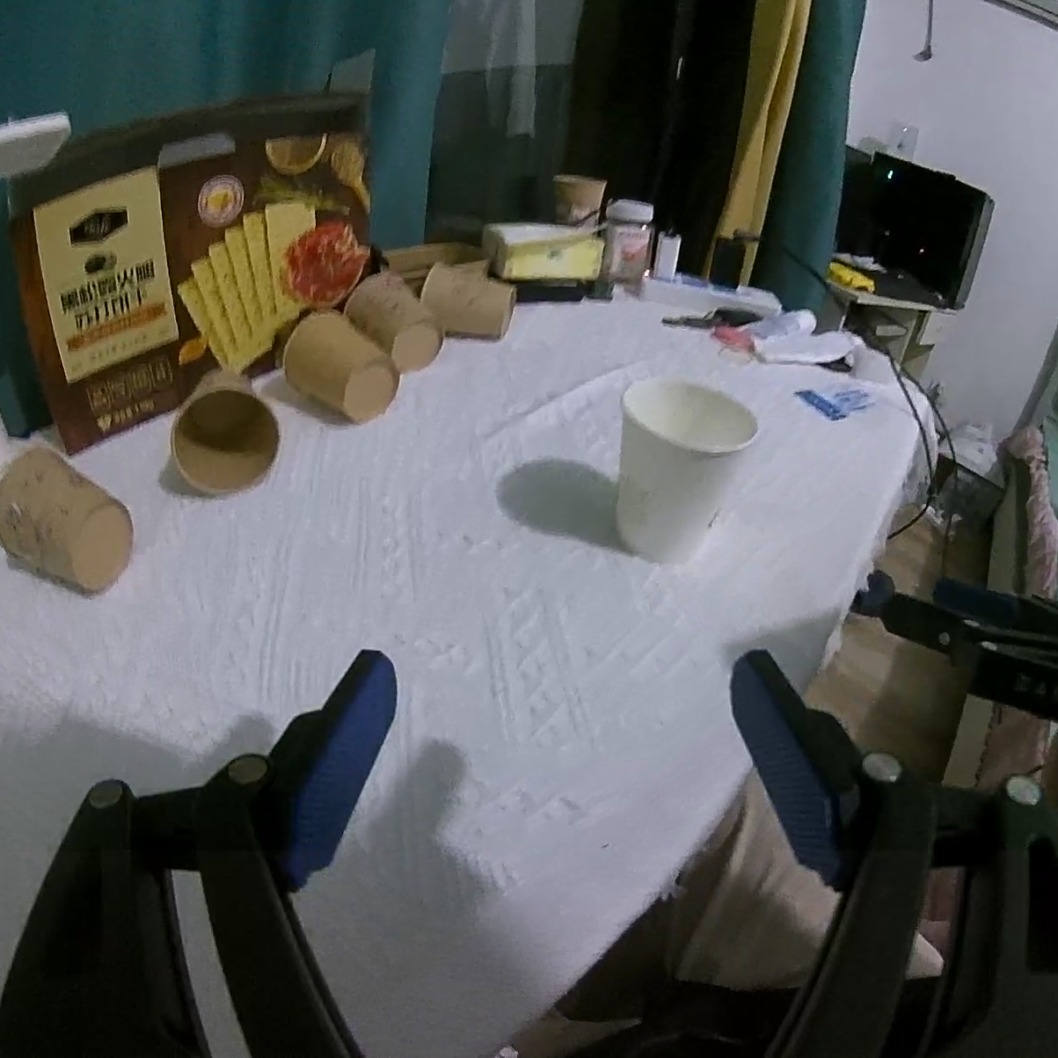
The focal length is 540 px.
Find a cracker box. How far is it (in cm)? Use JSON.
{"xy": [190, 267], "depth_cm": 33.7}
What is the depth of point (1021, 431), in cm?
152.9
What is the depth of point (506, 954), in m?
0.142
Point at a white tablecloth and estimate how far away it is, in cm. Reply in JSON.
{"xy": [392, 619], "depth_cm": 25.2}
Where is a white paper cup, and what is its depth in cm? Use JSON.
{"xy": [678, 470], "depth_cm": 25.5}
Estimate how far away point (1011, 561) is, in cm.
118.8
